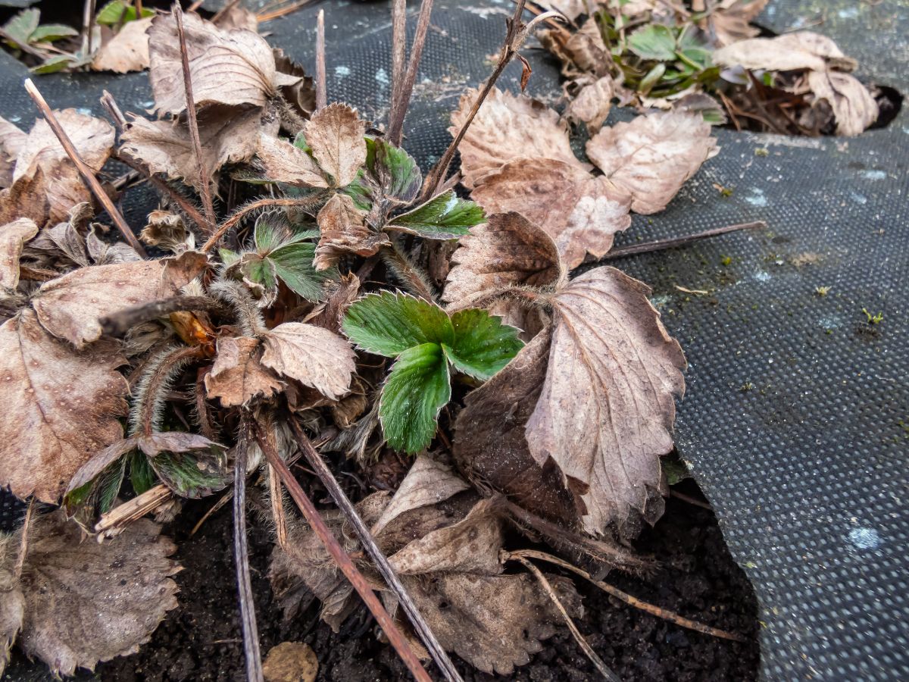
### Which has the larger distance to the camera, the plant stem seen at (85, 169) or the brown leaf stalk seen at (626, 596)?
The plant stem is more distant.

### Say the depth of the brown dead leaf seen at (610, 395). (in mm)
Maybe 200 mm.

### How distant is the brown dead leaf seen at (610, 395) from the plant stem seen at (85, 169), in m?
Approximately 0.167 m.

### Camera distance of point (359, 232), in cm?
Depth: 21.5 cm.

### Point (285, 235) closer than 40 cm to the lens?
yes

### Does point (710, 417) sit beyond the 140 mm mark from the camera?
yes

